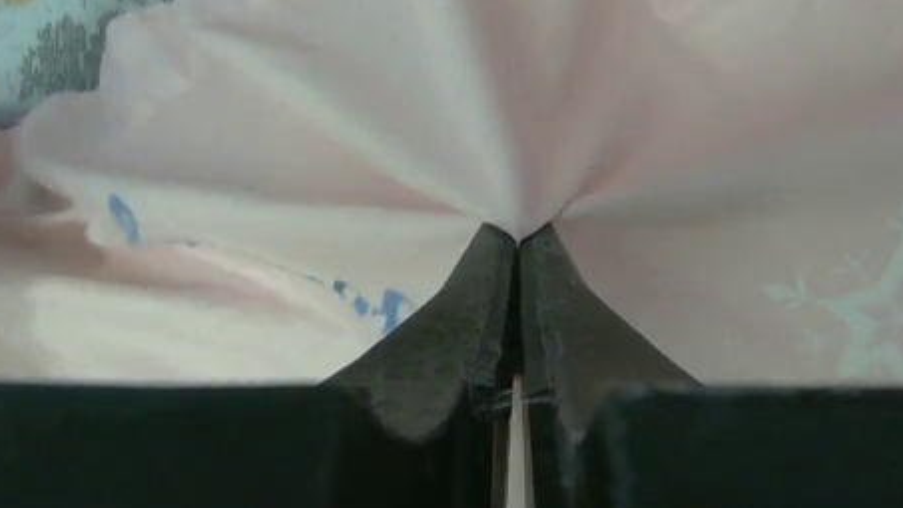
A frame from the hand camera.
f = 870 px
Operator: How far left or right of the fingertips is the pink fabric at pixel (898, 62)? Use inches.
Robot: Right by 3.8 inches.
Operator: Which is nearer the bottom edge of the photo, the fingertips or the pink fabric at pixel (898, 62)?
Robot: The fingertips.
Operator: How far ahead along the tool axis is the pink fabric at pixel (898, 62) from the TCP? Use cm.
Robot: 7.3 centimetres.
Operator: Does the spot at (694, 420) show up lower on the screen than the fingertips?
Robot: Yes.
